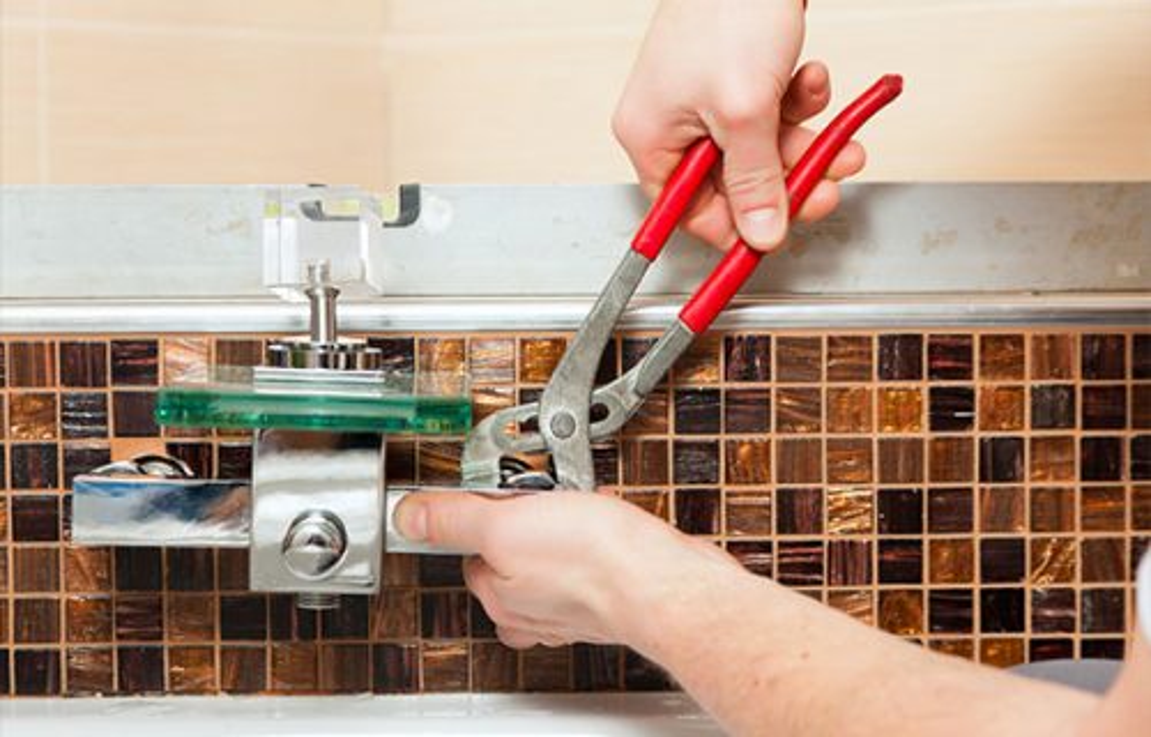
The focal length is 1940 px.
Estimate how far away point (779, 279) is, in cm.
88.4
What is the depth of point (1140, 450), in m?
0.87
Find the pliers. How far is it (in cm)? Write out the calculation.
Location: (611, 305)
Edges: (491, 484), (892, 74)
Span in pixels = √((892 − 491)² + (484 − 74)²) = 573 px
Physical span ≈ 24.5 cm
Depth = focal length × physical span / span in pixels = 1940 × 24.5 / 573 = 82.9 cm
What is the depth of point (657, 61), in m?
0.82
